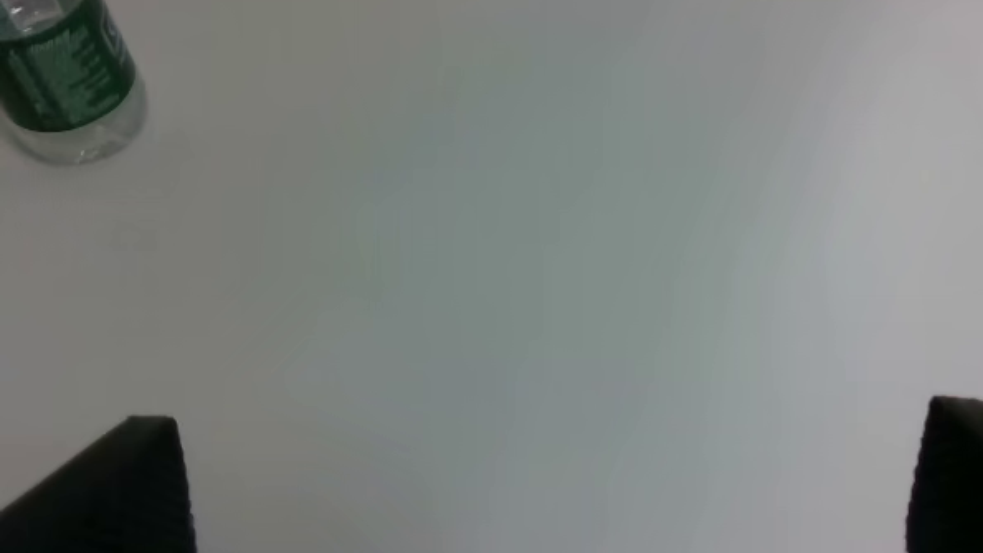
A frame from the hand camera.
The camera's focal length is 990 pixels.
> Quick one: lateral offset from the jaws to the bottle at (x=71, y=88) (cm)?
16.2cm to the left
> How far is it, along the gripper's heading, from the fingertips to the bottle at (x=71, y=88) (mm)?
249mm
